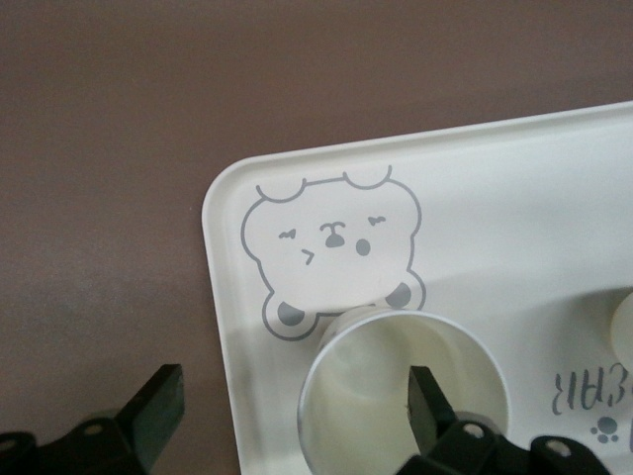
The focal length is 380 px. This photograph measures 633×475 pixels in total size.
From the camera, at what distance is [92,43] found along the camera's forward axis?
0.730 feet

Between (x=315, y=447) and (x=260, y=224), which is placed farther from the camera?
(x=260, y=224)

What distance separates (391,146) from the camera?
0.217m

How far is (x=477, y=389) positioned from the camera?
0.591 feet

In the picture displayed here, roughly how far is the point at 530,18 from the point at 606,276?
0.526 feet

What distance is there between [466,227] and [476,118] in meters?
0.065

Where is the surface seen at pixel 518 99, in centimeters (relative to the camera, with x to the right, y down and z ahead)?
(11.9, -8.5, 22.7)

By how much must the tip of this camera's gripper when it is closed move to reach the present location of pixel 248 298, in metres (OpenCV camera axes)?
(-0.030, -0.030, 0.053)

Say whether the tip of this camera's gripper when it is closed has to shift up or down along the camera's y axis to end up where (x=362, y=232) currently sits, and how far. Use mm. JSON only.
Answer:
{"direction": "up", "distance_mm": 68}

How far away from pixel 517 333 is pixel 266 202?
16.4cm

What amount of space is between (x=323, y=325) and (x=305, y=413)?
7.2 cm

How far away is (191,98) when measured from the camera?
0.731 ft

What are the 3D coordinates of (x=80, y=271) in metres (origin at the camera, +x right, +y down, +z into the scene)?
(-0.137, 0.017, 0.218)

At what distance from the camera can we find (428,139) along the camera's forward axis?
0.216 m

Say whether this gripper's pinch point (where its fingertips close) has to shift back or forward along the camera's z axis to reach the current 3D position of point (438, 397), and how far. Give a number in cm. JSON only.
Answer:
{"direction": "back", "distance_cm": 4.1}

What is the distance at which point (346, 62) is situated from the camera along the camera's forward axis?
22.5cm

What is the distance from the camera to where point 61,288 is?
0.713ft

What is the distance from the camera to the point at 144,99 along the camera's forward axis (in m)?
0.222

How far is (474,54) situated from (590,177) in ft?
0.328

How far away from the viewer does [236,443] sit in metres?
0.209

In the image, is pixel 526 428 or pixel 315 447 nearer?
pixel 315 447

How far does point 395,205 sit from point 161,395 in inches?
5.98

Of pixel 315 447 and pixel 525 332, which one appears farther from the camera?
pixel 525 332

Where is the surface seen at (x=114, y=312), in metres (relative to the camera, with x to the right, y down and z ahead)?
(-0.117, 0.040, 0.218)

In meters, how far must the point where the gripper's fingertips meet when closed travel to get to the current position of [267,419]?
0.066
